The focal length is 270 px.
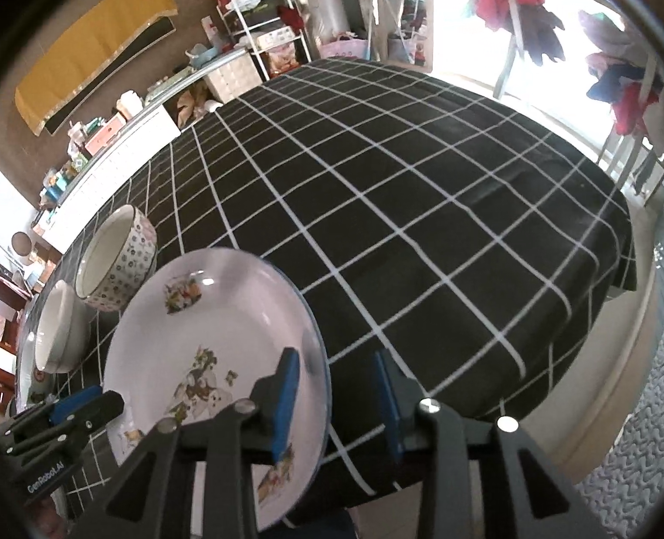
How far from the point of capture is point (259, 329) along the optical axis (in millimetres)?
149

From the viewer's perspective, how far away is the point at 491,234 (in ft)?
0.50

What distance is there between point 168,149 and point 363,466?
0.53m

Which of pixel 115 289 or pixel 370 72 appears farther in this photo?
pixel 370 72

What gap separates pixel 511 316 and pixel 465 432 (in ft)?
0.29

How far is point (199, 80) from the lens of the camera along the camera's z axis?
126.7 cm

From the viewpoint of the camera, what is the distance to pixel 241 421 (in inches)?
2.59

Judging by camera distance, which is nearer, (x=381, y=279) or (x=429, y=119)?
(x=381, y=279)

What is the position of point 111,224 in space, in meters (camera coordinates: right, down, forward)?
(-0.232, -0.052, 0.206)

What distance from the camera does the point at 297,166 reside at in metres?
0.24

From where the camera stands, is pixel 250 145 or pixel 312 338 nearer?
pixel 312 338

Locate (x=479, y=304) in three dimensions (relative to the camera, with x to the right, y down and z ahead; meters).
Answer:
(0.083, 0.019, 0.133)

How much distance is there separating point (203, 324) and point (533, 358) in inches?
8.05

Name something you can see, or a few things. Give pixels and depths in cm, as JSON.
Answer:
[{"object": "bench", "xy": [422, 200], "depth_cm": 18.0}]

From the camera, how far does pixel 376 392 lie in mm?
124

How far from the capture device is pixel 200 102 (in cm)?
135.6

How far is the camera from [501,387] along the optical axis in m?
0.11

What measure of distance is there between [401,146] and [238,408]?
0.760ft
